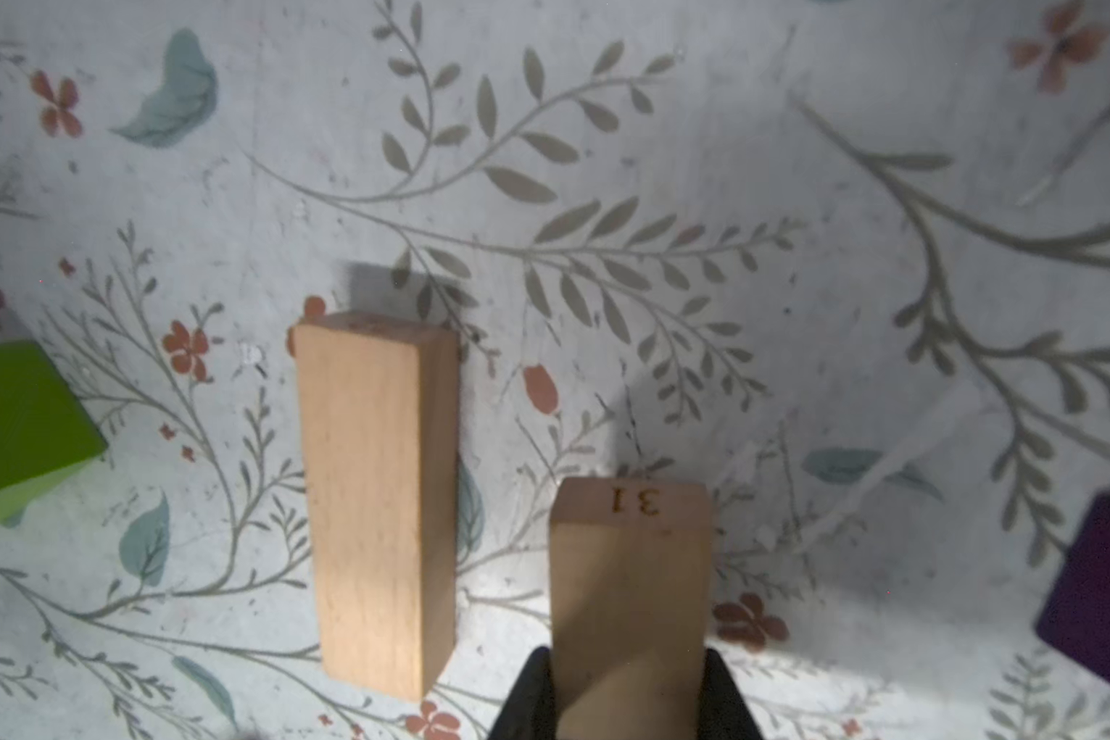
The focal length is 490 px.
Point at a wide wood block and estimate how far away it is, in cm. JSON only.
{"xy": [631, 530], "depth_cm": 7.3}
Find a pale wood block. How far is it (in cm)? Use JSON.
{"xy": [375, 367], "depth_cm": 8.5}
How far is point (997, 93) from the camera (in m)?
0.070
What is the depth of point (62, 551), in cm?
13.8
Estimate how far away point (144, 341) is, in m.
0.112
